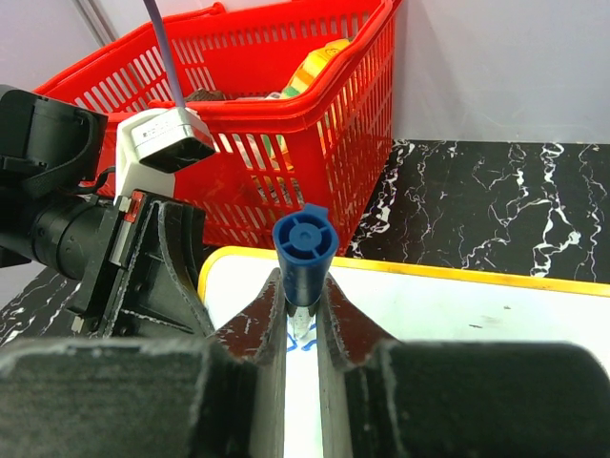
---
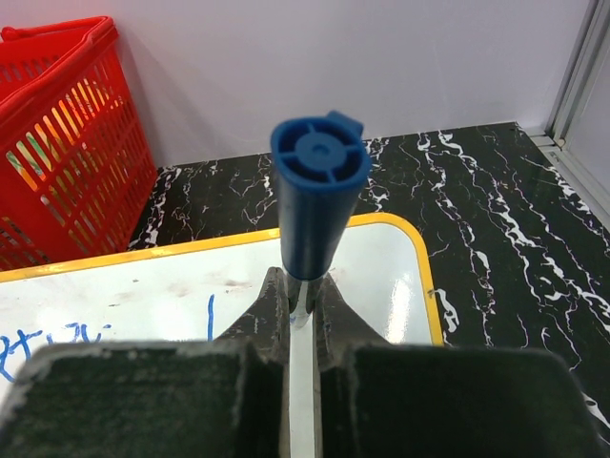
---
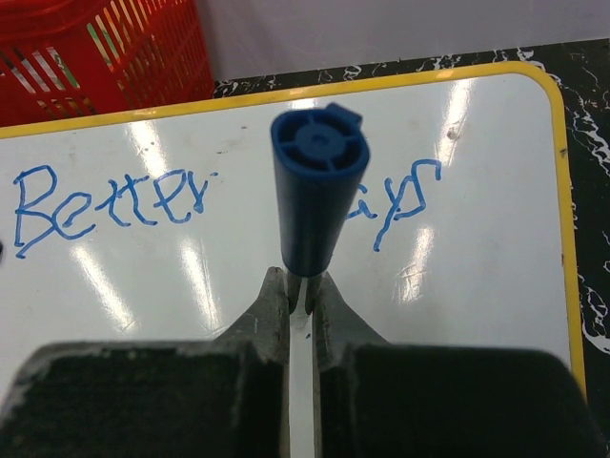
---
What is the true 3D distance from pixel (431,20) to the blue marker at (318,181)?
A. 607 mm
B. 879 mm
A
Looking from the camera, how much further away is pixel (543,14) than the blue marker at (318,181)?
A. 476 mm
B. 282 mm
A
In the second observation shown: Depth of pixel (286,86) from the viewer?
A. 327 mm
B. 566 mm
B
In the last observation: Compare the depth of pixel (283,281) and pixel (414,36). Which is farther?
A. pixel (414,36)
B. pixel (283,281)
A
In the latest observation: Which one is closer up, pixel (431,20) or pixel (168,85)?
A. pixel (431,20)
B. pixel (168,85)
B
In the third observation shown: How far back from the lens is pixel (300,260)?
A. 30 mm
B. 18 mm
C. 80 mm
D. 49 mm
C
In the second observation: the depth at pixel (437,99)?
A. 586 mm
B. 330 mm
A
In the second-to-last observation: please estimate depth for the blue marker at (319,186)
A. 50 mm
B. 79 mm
A
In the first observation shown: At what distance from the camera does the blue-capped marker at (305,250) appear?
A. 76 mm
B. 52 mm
A
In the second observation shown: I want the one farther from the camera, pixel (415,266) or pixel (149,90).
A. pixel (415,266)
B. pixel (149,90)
B
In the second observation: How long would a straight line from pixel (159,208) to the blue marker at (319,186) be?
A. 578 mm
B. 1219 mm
A
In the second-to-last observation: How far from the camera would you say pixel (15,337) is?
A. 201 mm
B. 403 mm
A
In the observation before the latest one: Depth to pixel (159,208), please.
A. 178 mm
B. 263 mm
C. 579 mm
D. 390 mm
C
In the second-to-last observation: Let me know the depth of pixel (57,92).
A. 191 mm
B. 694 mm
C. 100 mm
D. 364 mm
D
